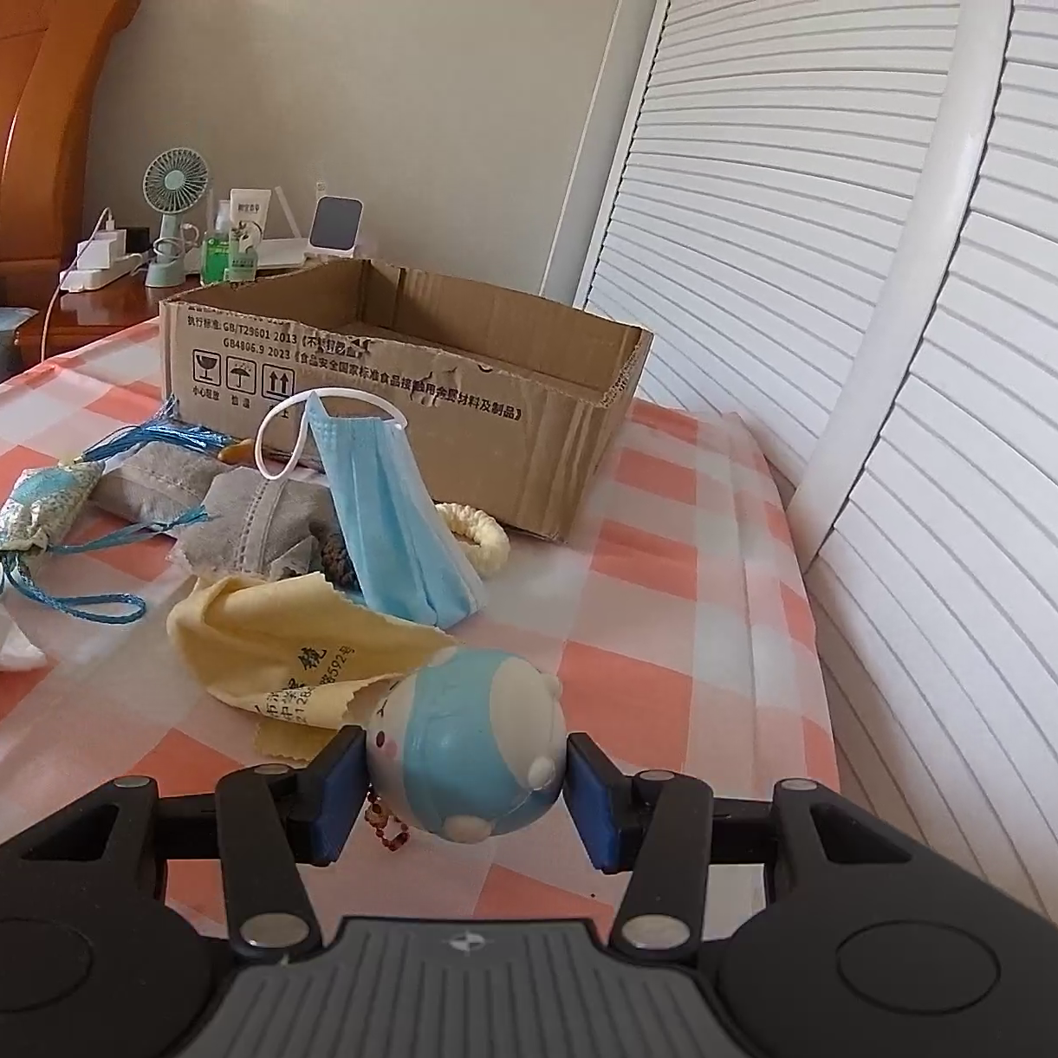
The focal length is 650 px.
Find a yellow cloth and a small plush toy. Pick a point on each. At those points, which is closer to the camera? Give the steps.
Yellow cloth: at (288, 651), depth ≈ 20.2 cm
Small plush toy: at (467, 736), depth ≈ 11.6 cm
Comparison: 11.6 < 20.2
Closer to the camera: small plush toy
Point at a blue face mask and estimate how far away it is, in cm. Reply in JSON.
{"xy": [413, 573], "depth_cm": 23.1}
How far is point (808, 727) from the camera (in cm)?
24.6
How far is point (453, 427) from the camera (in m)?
0.298
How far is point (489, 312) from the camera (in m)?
0.496
